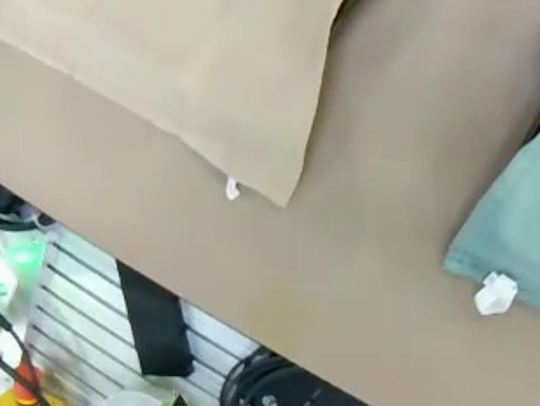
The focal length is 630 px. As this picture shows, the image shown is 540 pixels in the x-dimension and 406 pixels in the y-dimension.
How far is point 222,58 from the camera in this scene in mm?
399

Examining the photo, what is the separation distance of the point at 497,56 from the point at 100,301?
1.639ft

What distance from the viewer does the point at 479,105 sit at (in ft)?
1.21

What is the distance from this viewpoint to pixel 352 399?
0.59 meters

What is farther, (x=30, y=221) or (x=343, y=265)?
(x=30, y=221)

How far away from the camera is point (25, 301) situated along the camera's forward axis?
0.71 m

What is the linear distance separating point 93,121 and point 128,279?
230 mm

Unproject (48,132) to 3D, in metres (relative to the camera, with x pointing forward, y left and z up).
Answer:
(0.484, 0.177, 0.058)

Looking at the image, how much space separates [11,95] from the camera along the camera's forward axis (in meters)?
0.49

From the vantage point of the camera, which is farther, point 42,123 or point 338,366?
point 42,123

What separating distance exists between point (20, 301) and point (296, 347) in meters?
0.41

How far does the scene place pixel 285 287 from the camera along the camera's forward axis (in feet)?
1.45

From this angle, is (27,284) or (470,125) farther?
(27,284)

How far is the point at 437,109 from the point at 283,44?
4.04 inches

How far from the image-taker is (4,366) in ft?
2.23

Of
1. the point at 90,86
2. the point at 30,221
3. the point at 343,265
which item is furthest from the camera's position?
the point at 30,221

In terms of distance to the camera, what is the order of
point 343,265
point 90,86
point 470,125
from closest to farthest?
1. point 470,125
2. point 343,265
3. point 90,86

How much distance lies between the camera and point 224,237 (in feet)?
1.47

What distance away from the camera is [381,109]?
15.34 inches

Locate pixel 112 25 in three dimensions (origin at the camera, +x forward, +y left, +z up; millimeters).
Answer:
(423, 111, 123)

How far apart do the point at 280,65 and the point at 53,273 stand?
435mm

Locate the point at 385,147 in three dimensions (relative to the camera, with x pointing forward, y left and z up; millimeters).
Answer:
(395, -72, 35)

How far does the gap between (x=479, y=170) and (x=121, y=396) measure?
452mm
